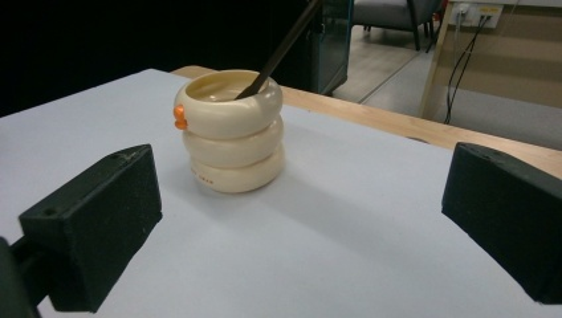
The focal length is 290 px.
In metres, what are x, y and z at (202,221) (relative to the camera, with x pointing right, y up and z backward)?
(-0.073, -0.059, -0.267)

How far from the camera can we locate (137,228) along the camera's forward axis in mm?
79

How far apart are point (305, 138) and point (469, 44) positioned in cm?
121.1

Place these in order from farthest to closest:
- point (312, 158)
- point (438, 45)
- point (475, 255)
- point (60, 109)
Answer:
point (438, 45) → point (60, 109) → point (312, 158) → point (475, 255)

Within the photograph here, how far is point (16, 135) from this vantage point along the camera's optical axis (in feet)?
1.335

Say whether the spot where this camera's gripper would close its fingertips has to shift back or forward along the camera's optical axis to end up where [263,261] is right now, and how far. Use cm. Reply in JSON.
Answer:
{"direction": "forward", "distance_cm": 11.8}

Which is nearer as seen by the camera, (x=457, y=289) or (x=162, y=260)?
(x=457, y=289)

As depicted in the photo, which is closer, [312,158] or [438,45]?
[312,158]

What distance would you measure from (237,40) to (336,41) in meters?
0.671

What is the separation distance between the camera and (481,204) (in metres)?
0.079

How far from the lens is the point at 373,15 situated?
3006mm

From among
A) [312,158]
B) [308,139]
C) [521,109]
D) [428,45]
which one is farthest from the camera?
[428,45]

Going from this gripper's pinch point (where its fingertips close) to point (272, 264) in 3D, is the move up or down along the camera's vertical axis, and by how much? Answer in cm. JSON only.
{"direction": "down", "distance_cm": 7.7}

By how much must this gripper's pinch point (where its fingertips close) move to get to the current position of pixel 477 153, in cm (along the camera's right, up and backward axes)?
(4.7, 0.8, 3.1)

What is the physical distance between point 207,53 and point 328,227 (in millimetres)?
1491

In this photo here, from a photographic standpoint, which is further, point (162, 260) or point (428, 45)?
point (428, 45)

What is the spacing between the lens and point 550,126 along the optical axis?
5.503 feet

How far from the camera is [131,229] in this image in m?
0.076

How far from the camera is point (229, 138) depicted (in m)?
0.252

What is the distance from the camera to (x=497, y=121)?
5.734 feet

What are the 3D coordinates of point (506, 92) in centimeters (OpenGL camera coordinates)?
(95.6, 28.2, -120.7)

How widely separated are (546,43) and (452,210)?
1.444 meters

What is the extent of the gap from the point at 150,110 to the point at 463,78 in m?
1.349

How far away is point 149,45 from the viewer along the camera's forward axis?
4.185ft

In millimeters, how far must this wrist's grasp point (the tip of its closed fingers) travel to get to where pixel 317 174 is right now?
207

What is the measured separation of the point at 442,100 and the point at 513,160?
205.3 centimetres

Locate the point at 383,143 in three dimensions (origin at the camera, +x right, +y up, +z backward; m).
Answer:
(0.129, 0.019, -0.360)
